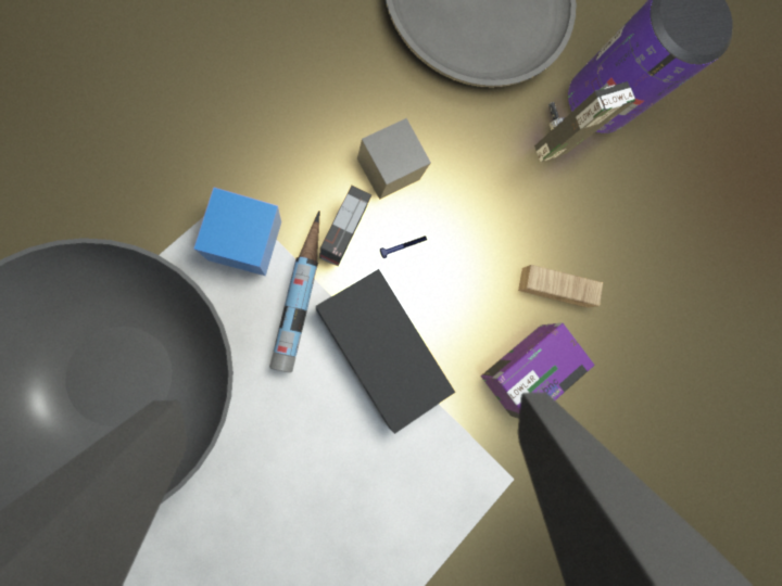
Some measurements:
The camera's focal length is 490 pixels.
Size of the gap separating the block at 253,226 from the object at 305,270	20 mm
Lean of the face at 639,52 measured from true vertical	0 degrees
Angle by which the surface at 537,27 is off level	0 degrees
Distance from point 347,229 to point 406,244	64 mm
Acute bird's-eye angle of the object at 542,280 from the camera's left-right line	12 degrees
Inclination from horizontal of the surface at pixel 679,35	0 degrees
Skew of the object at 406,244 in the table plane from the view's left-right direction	21 degrees
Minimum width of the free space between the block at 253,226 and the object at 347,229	37 mm
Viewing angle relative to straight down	11 degrees
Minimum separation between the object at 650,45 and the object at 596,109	22 mm
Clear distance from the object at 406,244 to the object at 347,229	24 mm
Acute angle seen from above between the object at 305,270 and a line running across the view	78 degrees
